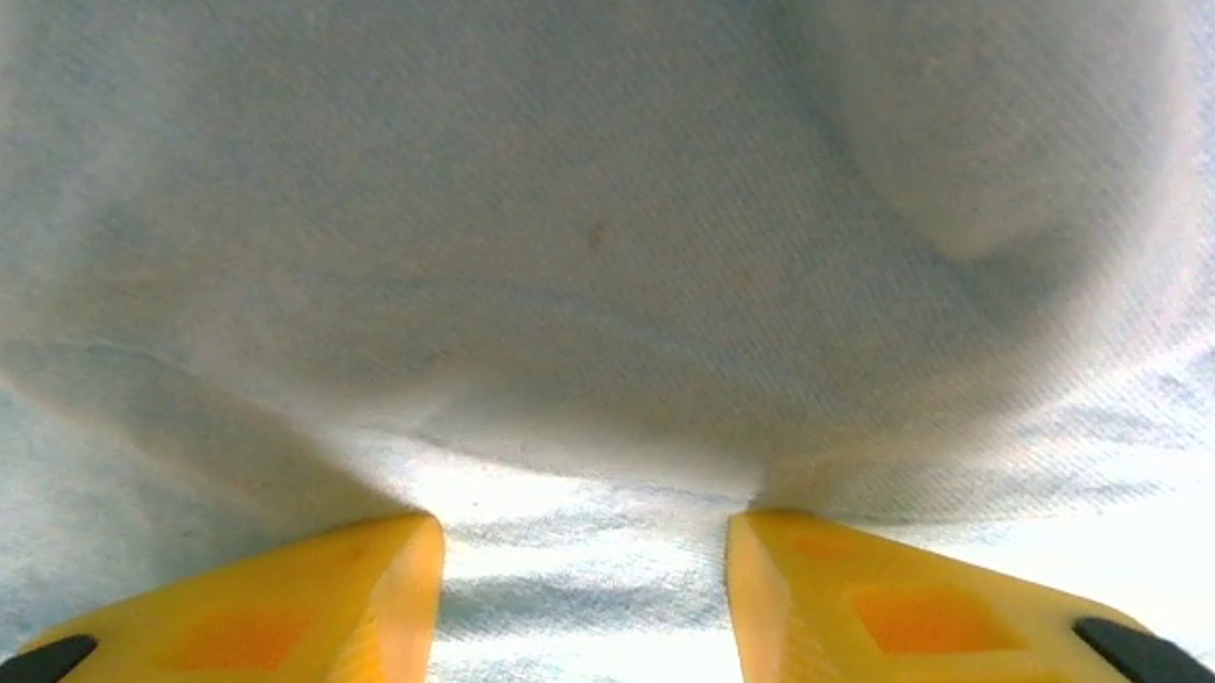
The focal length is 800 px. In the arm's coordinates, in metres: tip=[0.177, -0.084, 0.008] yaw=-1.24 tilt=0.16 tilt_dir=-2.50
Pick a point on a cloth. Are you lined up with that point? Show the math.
Cloth: at (584, 155)
Going straight down, the gripper lands at: (581, 541)
Gap right in the image ~ 0.001 m
Gap up in the image ~ 0.052 m
Image right, in the arm's axes = (cos(yaw), sin(yaw)) = (cos(-1.24), sin(-1.24)) = (0.325, -0.946)
Image up, in the arm's axes = (-sin(yaw), cos(yaw)) = (0.946, 0.325)
Move = gap right * image right + gap up * image up = 0.001 * (0.325, -0.946) + 0.052 * (0.946, 0.325) = (0.050, 0.016) m
Goal = tip + move = (0.177, -0.084) + (0.050, 0.016) = (0.227, -0.068) m
Distance to move = sqrt(0.050**2 + 0.016**2) = 0.052 m
Lined up (within 0.02 m)? 0.052 >= 0.02, so no
